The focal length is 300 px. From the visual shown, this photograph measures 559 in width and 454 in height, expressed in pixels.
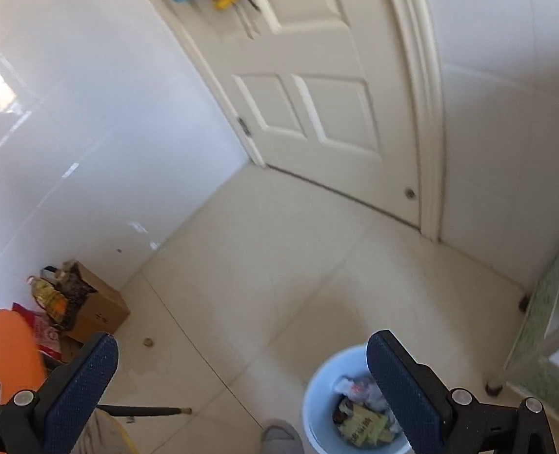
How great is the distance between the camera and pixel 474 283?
0.766 m

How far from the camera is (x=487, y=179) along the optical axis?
0.578m

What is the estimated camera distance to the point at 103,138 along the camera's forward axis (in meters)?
0.989

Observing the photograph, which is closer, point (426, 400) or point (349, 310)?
point (426, 400)

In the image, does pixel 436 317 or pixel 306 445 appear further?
pixel 436 317

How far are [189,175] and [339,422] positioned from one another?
1.156 meters

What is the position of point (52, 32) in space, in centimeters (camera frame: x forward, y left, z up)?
(67.3, 76.7, 73.0)

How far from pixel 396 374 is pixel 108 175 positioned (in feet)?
4.066

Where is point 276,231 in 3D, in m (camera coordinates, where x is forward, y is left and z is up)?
(1.168, 0.010, -0.019)

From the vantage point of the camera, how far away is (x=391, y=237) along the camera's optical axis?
980mm

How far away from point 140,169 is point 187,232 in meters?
0.371

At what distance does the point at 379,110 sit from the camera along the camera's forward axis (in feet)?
2.295

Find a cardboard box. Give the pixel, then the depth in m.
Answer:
(96,309), 1.004 m

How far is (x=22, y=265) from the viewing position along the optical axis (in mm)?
891

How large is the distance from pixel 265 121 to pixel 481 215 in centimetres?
85.7

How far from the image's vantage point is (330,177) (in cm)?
114.2

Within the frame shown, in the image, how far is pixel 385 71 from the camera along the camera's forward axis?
587 millimetres

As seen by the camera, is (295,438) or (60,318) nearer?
(295,438)
